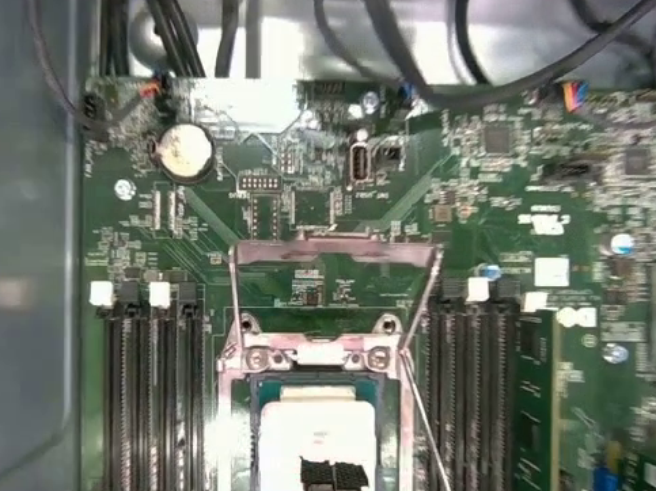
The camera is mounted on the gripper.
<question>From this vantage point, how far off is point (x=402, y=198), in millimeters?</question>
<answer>Around 218 millimeters.</answer>
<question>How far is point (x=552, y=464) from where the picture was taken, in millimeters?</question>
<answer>It's about 184 millimeters away.</answer>
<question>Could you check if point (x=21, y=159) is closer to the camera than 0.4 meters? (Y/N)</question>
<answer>Y</answer>
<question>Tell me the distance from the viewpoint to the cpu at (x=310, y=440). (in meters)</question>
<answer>Roughly 0.198 meters from the viewpoint.</answer>
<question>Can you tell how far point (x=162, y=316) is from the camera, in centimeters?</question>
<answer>19.9 centimeters, roughly.</answer>
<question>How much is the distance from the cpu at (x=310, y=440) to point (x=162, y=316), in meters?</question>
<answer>Roughly 0.073 meters.</answer>
